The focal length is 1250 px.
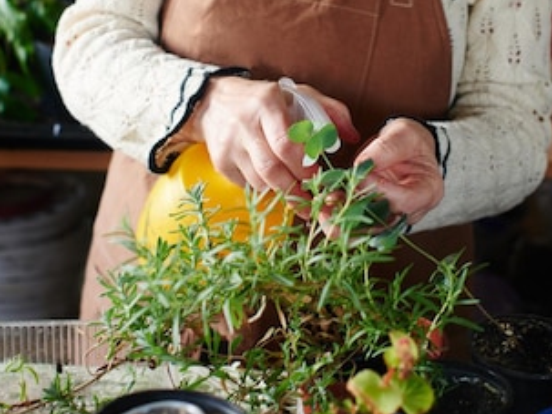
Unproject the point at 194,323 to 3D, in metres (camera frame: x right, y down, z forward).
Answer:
(-0.08, 0.11, 1.20)

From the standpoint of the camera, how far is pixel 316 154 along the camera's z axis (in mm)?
1213

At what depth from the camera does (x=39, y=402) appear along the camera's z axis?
1.25 meters

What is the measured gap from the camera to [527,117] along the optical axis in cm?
166

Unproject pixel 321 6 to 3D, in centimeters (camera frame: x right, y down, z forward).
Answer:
(6, -26, 162)

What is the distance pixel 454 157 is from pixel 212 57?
0.34 m

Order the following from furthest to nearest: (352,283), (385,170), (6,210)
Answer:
(6,210) → (385,170) → (352,283)

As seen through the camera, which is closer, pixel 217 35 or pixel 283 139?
pixel 283 139

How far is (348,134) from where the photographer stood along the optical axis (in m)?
1.50

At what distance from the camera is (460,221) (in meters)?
1.64

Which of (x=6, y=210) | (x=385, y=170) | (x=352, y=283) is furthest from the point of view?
(x=6, y=210)

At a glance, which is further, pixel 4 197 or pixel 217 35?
pixel 4 197

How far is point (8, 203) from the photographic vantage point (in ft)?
9.56

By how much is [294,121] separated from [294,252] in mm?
226

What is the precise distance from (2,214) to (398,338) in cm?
195

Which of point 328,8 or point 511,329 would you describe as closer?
point 511,329

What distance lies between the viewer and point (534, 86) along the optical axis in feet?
5.47

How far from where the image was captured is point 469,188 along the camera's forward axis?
1.58 m

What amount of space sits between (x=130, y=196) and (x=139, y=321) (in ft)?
1.89

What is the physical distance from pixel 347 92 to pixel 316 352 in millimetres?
520

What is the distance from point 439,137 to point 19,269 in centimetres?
150

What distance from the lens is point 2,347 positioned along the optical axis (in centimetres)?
137

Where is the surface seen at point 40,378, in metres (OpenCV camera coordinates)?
(-0.24, 0.18, 1.31)
